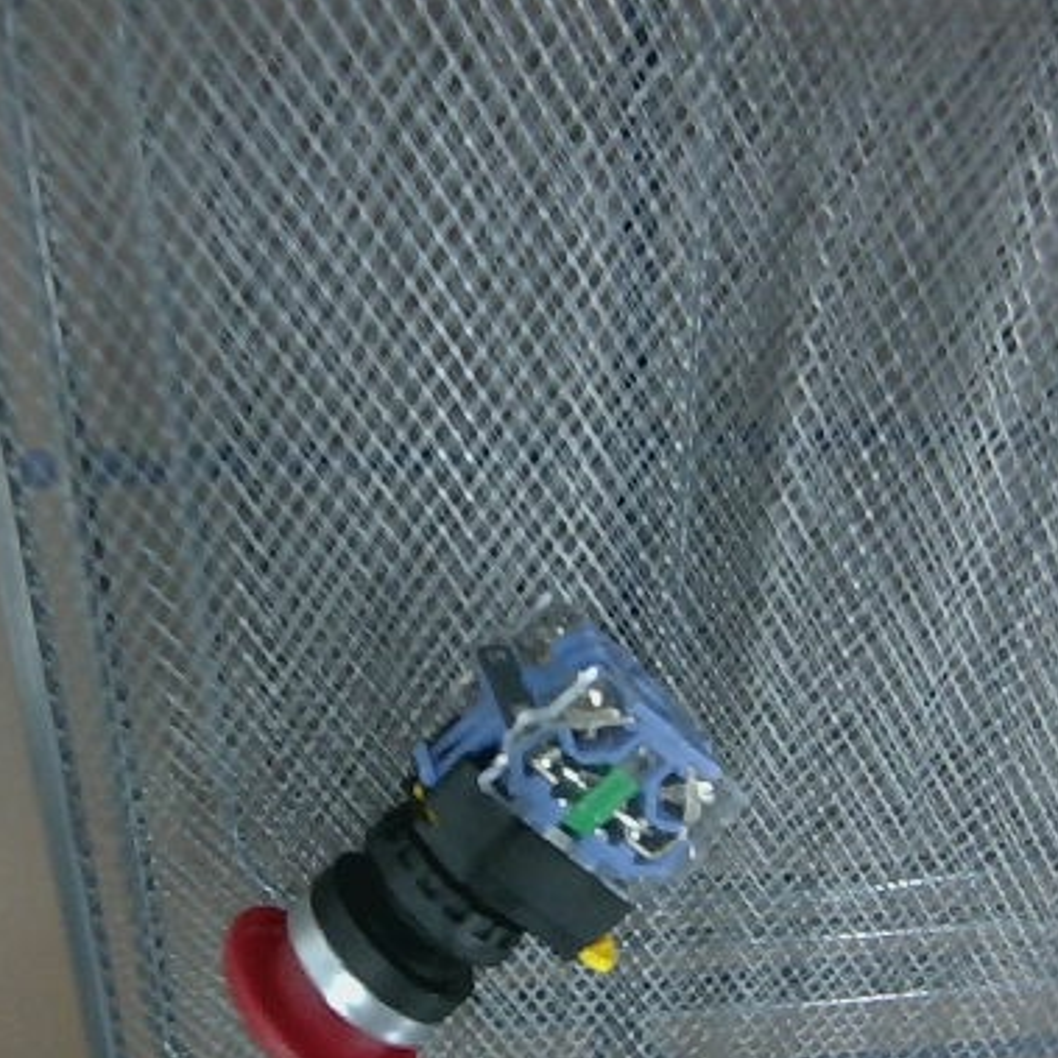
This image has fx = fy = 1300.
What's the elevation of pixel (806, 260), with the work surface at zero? About 2.9 centimetres
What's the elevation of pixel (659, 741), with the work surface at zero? About 16.2 centimetres
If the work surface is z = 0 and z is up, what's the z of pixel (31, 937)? About 0.0 centimetres
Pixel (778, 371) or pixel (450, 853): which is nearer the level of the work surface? Pixel (778, 371)
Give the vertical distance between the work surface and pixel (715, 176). About 2.9 centimetres
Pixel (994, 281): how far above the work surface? About 2.9 centimetres
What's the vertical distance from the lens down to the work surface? About 32.9 centimetres
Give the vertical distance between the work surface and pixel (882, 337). About 2.8 centimetres
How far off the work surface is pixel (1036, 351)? About 2.8 centimetres
